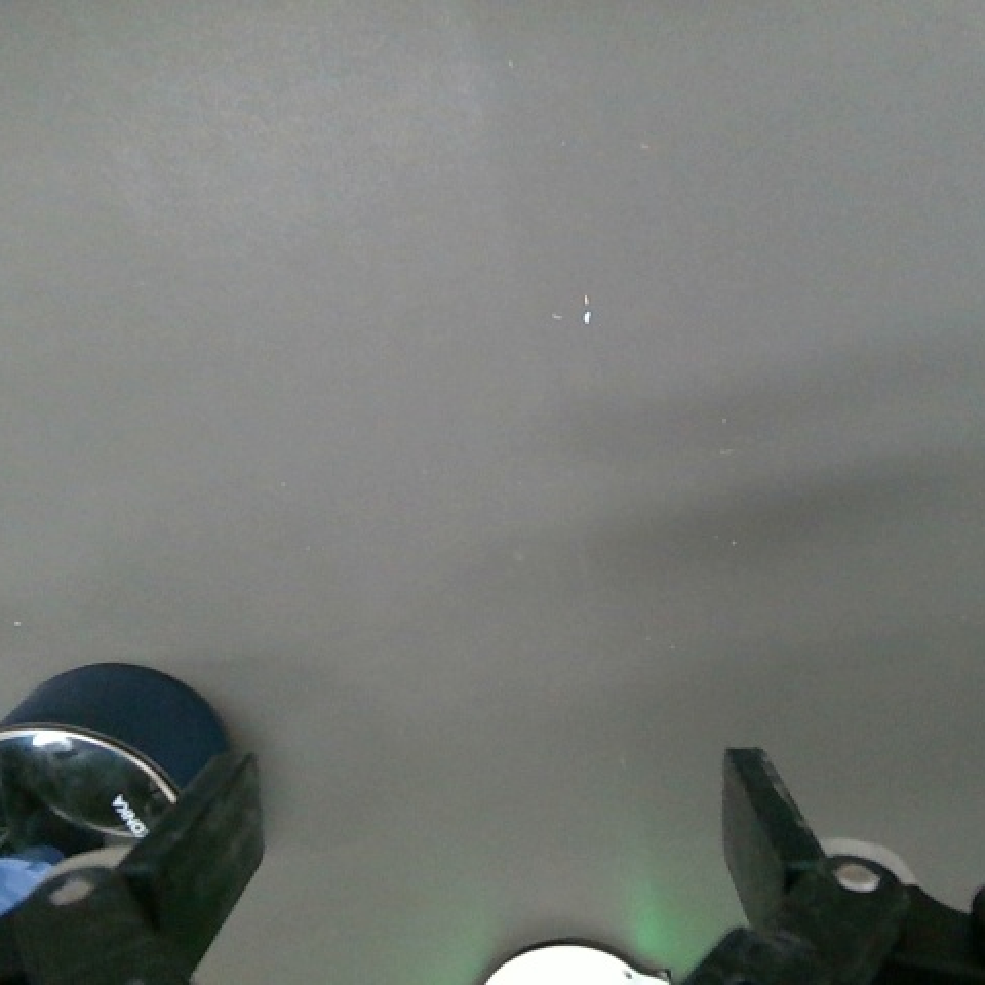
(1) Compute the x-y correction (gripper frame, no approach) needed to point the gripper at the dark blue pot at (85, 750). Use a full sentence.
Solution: In the end effector's frame, pointing the fingers straight at the dark blue pot at (85, 750) calls for a shift of 27.5 centimeters to the left and 12.0 centimeters down.
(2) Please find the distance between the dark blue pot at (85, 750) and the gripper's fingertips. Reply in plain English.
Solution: Straight-line range from the fingertips to the dark blue pot at (85, 750): 43.5 centimeters.
